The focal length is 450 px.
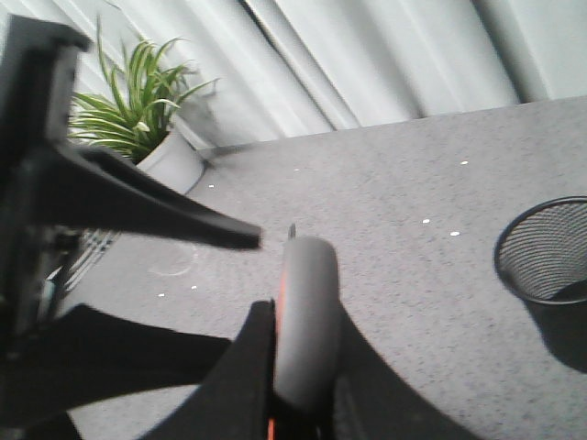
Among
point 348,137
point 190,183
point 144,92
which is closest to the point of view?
point 348,137

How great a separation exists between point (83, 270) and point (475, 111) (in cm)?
100.8

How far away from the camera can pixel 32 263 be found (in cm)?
15.7

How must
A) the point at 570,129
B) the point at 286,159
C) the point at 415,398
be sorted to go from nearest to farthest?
the point at 415,398 < the point at 570,129 < the point at 286,159

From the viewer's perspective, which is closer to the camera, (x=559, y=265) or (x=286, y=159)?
(x=559, y=265)

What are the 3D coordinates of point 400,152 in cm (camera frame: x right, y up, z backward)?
(15.3, 8.5, -66.4)

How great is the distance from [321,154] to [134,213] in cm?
65.9

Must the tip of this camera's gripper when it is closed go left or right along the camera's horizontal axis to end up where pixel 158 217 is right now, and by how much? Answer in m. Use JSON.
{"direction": "left", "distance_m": 0.056}

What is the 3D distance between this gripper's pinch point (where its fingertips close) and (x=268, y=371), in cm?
3.8

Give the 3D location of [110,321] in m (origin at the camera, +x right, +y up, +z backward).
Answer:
(-0.074, -0.044, -0.180)

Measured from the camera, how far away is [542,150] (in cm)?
49.8

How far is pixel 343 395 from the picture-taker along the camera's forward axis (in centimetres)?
7.1

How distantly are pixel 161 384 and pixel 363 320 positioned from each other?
32.3 centimetres

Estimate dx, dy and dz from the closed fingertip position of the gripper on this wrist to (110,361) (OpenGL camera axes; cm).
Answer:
(-7.3, -2.7, -5.8)

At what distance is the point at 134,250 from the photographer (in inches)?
41.86

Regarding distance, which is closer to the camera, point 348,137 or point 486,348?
point 486,348

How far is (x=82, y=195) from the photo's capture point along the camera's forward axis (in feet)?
0.536

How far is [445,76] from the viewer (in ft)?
2.008

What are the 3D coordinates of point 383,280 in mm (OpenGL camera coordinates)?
(97, -79, -503)

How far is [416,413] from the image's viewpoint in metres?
0.065

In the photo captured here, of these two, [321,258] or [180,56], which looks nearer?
[321,258]

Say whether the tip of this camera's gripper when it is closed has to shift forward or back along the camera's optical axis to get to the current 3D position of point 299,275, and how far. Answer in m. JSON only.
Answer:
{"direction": "back", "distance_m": 0.030}

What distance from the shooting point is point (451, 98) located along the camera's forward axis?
63.7 cm

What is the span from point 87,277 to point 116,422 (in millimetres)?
594

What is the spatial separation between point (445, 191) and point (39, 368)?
47.7 centimetres

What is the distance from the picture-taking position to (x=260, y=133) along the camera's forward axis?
99.0 cm

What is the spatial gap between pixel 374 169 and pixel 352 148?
0.316ft
